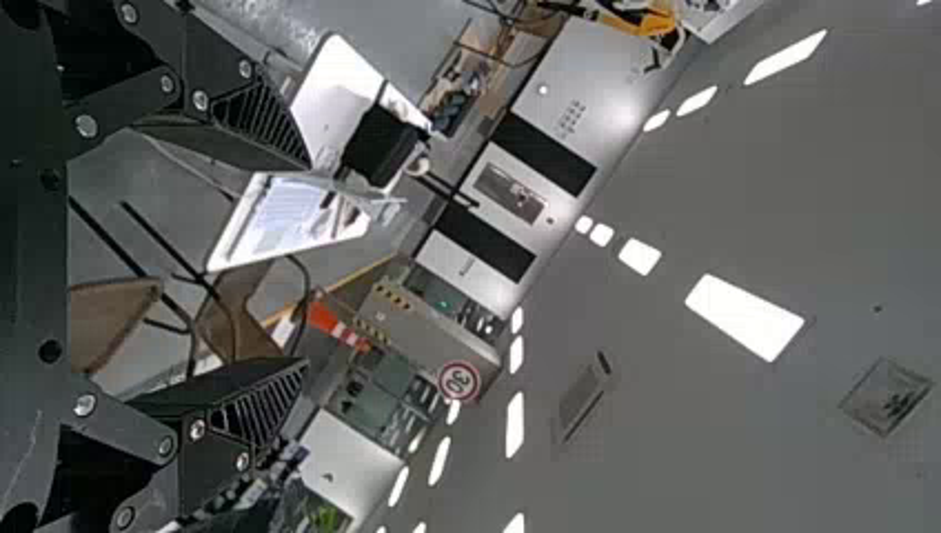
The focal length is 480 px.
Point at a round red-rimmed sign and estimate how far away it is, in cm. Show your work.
Location: (458, 380)
Edges: (438, 380), (480, 380)
Apparent size = 480 - 438 = 42 px
Real size ≈ 44.3 cm
Distance from the camera = focal length × real size / apparent size = 480 × 44.3 / 42 = 506.3 cm
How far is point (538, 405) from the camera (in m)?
5.323
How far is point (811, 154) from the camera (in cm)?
322.8
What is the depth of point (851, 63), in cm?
350.2
